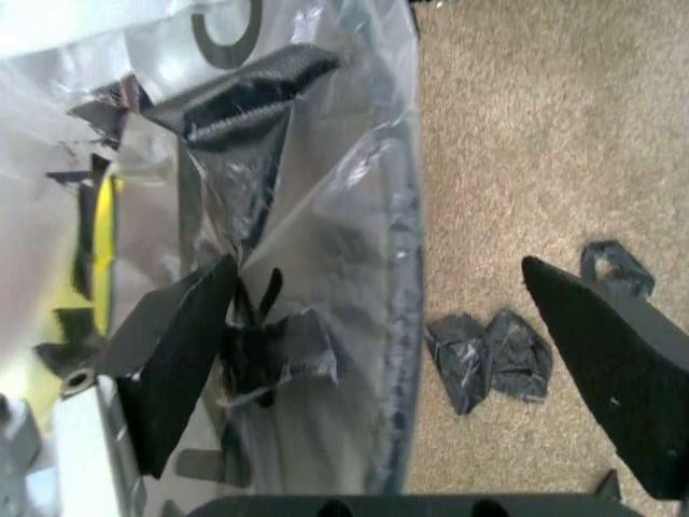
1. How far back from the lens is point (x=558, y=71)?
Approximately 35.8 centimetres.
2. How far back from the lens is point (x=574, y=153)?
Approximately 34.4 centimetres.
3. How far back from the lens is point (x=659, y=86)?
Approximately 35.0 centimetres.
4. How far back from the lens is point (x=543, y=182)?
Approximately 34.1 centimetres.
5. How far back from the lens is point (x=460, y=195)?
Approximately 34.4 centimetres.
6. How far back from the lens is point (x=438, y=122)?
Approximately 35.6 centimetres.
